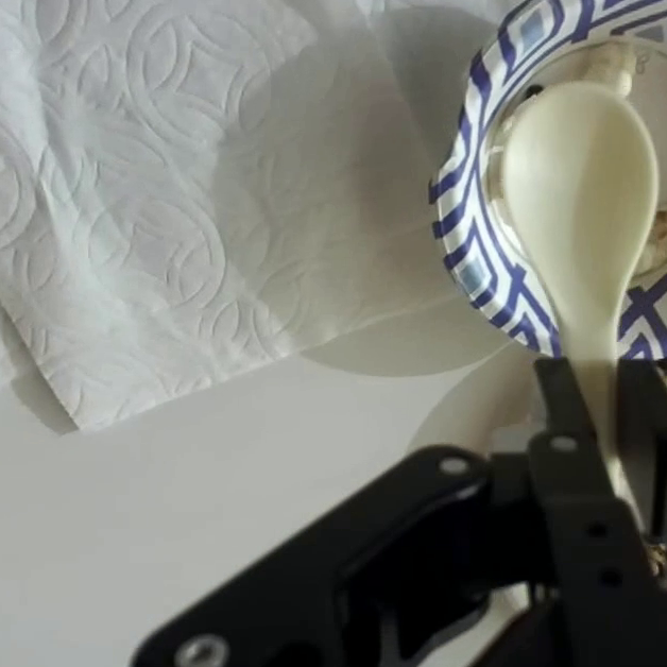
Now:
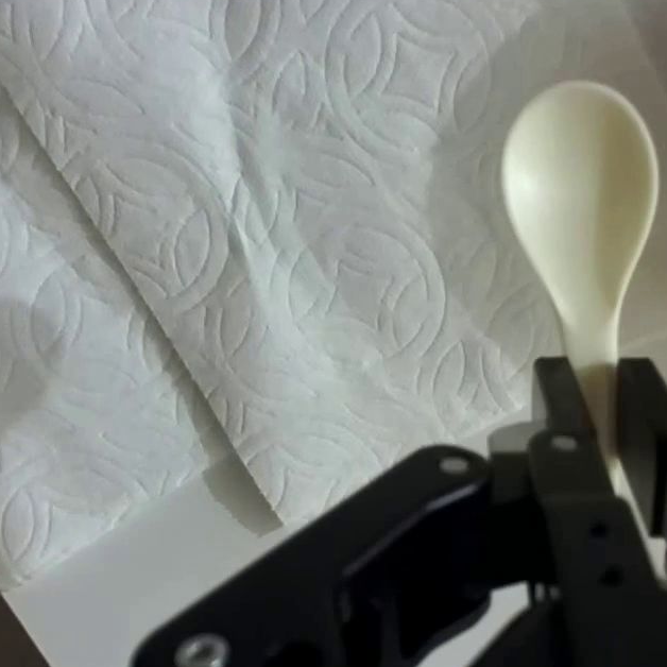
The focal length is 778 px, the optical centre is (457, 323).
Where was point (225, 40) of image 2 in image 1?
[36, 26]
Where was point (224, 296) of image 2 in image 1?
[31, 242]
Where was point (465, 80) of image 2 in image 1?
[249, 89]
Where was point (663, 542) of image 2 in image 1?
moved
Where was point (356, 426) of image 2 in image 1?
[144, 358]
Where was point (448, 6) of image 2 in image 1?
[237, 25]
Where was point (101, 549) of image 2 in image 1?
out of view
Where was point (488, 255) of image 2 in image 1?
[262, 234]
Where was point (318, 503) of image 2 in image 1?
[109, 416]
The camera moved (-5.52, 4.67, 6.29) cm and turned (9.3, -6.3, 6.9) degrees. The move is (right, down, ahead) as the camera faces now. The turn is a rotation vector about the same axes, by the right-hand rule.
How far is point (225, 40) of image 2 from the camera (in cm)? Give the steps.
Match in image 1: (36, 26)
Lens distortion: small
With the camera's turn undone = (36, 26) rotated by (-9.3, 6.3, -6.9) degrees = (133, 217)
Shift in y = 217 - 40 = 177 px
Pixels from centre = 217 - 323 = -106 px
Depth = (focal length * move down - pixels from centre * move ahead) / shift = (778 * 4.67 - (-106) * 6.29) / 177 = (3633.26 - (-666.74)) / 177 = 4300 / 177 = 24.3 cm
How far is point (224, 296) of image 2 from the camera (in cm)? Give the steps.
Match in image 1: (31, 242)
Lens distortion: small
With the camera's turn undone = (31, 242) rotated by (-9.3, 6.3, -6.9) degrees = (137, 414)
Shift in y = 414 - 296 = 118 px
Pixels from centre = 414 - 323 = 91 px
Depth = (focal length * move down - pixels from centre * move ahead) / shift = (778 * 4.67 - 91 * 6.29) / 118 = (3633.26 - 572.39) / 118 = 3060.87 / 118 = 25.9 cm
